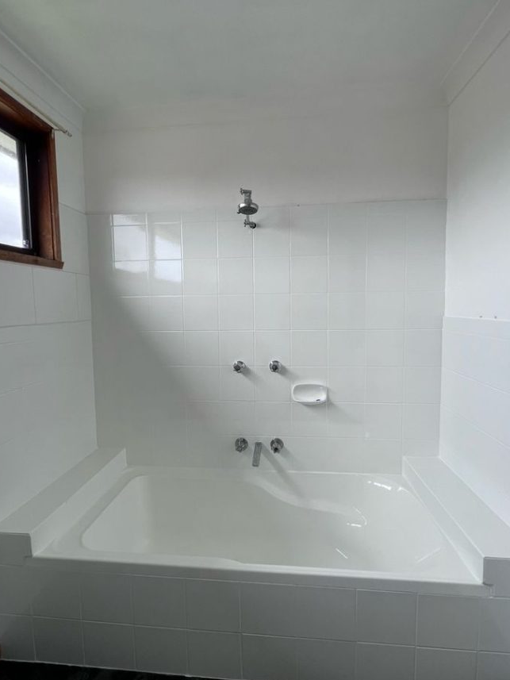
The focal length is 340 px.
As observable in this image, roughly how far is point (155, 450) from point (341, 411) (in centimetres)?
108

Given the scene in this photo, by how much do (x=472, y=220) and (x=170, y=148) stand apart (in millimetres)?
1531

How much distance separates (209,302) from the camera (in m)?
1.87

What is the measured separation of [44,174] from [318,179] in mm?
1347

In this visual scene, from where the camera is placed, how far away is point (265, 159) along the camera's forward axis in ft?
5.80

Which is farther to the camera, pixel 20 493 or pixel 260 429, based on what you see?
pixel 260 429

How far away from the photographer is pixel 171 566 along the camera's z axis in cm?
125

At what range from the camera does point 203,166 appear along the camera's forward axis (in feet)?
5.93

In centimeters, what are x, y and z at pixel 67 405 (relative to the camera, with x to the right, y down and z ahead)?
(-96, 33, 177)

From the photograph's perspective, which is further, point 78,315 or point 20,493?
point 78,315

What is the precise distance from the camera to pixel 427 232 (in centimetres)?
173

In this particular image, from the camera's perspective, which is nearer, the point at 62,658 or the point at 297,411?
the point at 62,658

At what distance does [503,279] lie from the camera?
4.23ft

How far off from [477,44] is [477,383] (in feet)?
4.47

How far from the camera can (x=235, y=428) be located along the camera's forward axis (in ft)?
6.37

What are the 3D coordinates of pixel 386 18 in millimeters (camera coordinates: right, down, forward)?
(483, -1179, 1221)

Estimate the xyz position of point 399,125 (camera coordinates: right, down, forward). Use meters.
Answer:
(0.72, -1.07, 1.68)

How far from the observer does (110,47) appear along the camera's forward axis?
1.36 meters

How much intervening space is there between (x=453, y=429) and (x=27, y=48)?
8.27 ft

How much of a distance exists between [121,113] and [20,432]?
5.39 feet

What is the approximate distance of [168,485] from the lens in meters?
1.93
